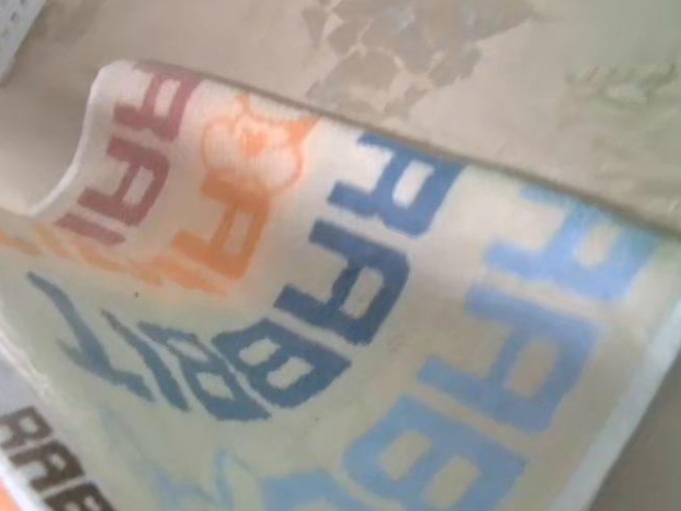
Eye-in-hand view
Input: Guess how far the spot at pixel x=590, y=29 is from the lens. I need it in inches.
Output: 11 inches
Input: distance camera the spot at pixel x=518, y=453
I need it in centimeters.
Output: 22 centimeters
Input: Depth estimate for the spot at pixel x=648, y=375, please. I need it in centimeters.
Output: 22 centimeters
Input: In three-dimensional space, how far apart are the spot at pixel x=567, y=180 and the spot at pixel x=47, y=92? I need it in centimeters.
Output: 27 centimeters
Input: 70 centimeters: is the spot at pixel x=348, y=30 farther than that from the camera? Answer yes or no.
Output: no
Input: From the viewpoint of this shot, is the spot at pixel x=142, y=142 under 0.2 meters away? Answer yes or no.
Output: no
